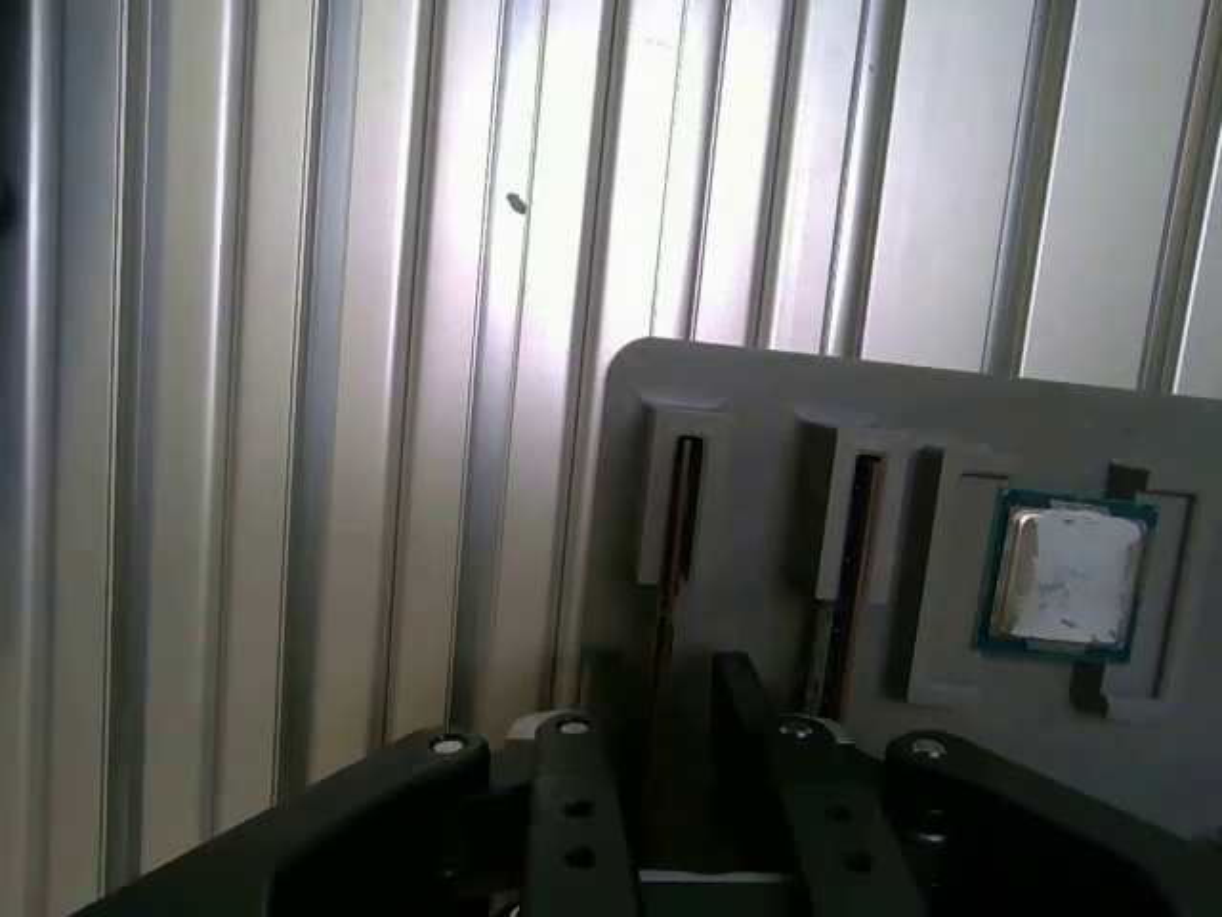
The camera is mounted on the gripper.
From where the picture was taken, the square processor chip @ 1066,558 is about 16 cm away.
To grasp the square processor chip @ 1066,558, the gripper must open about 3 cm.
